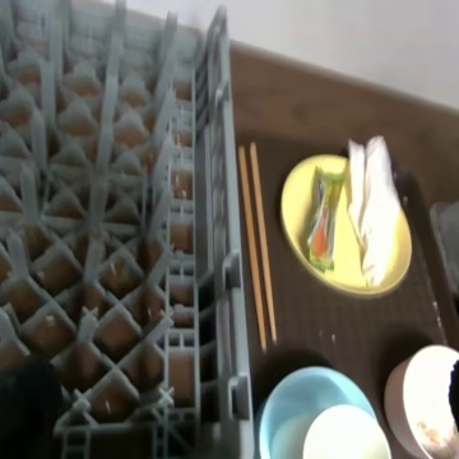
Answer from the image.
Operator: Is the gap between the gripper fingertips and the bowl at (417,388) at most 830 mm, measured in a straight line? (yes/no)
Robot: yes
Operator: As the frame is displayed, does the bowl at (417,388) sit down or up from the yellow plate at (346,279)?
Robot: down
Operator: Please indicate whether the gripper jaws are to the right or left of the yellow plate at (346,279) in the image.
Robot: left
